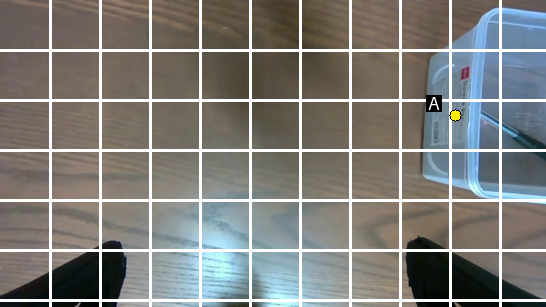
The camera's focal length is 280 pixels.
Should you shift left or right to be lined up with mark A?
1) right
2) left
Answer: 1) right
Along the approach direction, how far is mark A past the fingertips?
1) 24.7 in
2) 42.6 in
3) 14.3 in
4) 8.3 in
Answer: 4) 8.3 in
